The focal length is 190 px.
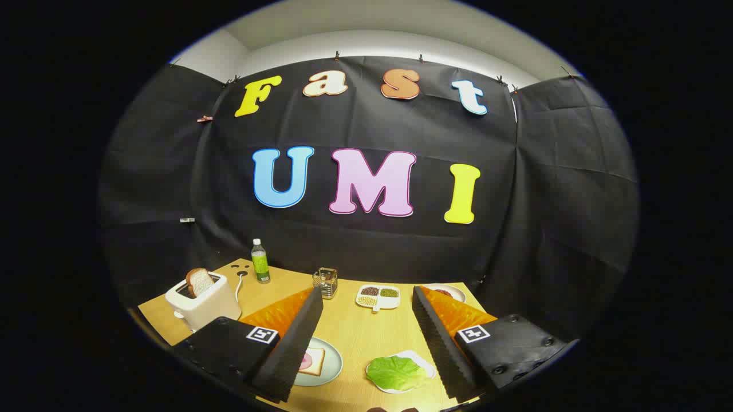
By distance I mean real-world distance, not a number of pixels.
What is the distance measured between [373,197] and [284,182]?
0.408 m

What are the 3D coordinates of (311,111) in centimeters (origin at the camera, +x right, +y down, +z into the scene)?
(-28.2, -55.4, 73.0)

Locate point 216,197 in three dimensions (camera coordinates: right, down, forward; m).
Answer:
(-0.882, -0.104, 0.792)

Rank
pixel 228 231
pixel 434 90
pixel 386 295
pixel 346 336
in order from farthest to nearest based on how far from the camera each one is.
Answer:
pixel 228 231 > pixel 434 90 > pixel 386 295 > pixel 346 336

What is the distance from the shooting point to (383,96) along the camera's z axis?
716 millimetres

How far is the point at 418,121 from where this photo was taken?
732mm

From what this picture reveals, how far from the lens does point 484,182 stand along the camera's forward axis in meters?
0.770

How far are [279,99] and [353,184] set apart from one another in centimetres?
68.5

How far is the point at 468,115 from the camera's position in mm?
726

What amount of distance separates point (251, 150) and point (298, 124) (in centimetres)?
29.2

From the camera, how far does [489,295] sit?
81.3 centimetres

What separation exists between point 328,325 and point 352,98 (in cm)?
103.2

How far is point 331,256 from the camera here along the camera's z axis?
2.670 ft

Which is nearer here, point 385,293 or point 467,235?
point 385,293

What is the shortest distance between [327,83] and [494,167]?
967 mm

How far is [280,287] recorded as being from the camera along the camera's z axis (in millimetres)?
631

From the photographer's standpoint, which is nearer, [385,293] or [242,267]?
[385,293]

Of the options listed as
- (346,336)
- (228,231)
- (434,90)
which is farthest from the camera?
(228,231)

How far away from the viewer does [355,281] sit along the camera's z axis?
0.764 metres

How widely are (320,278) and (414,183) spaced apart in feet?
1.852

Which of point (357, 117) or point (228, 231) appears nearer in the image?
point (357, 117)

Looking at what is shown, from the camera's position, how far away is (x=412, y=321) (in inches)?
18.78

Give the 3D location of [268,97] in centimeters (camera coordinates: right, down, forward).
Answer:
(-56.6, -73.4, 72.0)
